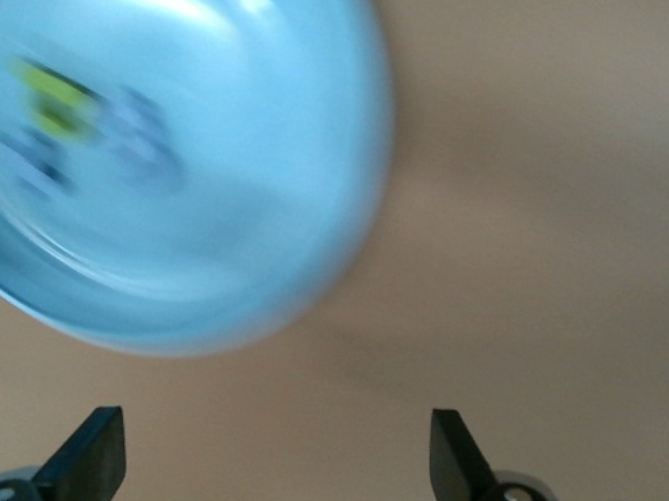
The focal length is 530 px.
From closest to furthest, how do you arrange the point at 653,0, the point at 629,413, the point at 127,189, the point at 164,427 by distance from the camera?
the point at 653,0, the point at 127,189, the point at 629,413, the point at 164,427

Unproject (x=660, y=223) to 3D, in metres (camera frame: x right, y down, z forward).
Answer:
(0.127, -0.011, 0.209)

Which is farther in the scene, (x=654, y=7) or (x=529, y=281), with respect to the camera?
(x=529, y=281)

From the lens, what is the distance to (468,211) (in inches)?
8.43

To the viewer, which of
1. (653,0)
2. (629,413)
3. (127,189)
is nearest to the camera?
(653,0)

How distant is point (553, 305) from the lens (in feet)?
0.742

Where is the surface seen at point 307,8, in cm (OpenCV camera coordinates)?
(-1.0, -8.5, 18.2)

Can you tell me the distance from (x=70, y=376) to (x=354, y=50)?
21.5 centimetres

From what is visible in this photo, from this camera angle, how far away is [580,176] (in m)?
0.205

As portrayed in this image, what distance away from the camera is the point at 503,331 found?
233mm

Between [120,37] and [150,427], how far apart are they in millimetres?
193

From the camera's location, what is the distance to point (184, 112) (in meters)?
0.205

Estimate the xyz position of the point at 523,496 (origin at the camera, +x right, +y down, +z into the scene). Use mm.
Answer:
(37, 49, 106)

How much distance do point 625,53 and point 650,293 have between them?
0.097 meters

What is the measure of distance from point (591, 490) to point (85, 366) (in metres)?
0.258

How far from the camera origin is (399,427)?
0.258 m

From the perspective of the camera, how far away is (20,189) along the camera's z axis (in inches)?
8.73

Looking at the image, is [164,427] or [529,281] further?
[164,427]

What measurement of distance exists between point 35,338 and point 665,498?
31.8cm

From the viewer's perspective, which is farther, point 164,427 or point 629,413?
point 164,427

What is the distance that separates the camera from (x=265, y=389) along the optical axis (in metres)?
0.257

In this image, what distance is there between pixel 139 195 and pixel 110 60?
55mm

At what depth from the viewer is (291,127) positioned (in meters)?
0.201
